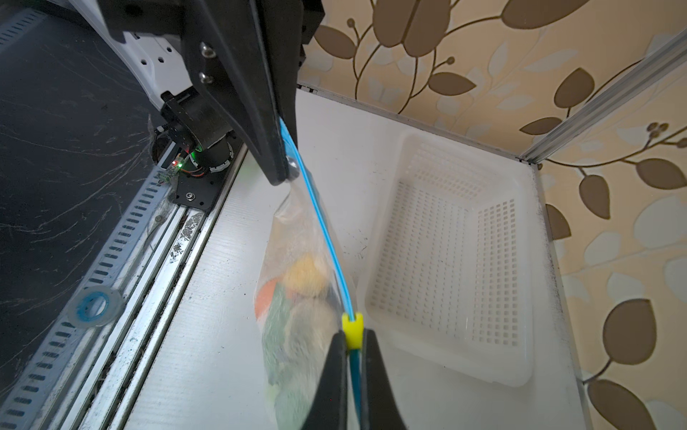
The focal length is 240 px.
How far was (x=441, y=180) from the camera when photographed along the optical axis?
0.521 m

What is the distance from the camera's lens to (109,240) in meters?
0.367

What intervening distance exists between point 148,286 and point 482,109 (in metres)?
0.781

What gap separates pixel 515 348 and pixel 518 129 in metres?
0.545

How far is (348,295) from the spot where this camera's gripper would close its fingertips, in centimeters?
1.8

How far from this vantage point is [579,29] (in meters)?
0.452

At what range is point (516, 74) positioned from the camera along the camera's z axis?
53.9 cm

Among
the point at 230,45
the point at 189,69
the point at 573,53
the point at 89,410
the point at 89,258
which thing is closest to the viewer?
the point at 230,45

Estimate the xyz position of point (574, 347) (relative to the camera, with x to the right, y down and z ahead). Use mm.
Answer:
(450, 264, 488)

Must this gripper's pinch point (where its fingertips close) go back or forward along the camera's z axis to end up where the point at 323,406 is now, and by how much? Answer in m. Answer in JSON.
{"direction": "back", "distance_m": 0.032}

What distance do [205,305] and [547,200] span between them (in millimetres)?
803

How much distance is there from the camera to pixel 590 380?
45.6cm

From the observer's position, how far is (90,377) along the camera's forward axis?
1.003 ft

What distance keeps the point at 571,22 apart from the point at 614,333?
21.40 inches

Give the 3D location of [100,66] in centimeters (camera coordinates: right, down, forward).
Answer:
(-50.5, -26.6, 48.0)

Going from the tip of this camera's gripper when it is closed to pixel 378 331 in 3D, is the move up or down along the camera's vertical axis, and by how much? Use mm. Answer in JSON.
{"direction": "down", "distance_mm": 96}

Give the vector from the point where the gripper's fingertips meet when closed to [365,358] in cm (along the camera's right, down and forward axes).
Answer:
(0.5, -0.5, -1.7)

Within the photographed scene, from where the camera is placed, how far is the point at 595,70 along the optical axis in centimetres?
50.4

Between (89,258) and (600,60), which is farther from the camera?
(600,60)

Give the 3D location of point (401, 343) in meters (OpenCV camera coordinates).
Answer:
(0.063, 0.161, 0.305)

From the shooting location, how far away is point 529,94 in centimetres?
57.2

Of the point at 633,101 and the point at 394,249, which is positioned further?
the point at 633,101

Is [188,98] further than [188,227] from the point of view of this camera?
No

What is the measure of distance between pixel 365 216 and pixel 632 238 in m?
0.499

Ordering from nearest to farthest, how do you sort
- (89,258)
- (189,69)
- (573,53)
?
(189,69)
(89,258)
(573,53)

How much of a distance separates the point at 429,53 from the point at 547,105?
322mm

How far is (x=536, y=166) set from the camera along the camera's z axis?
686 mm
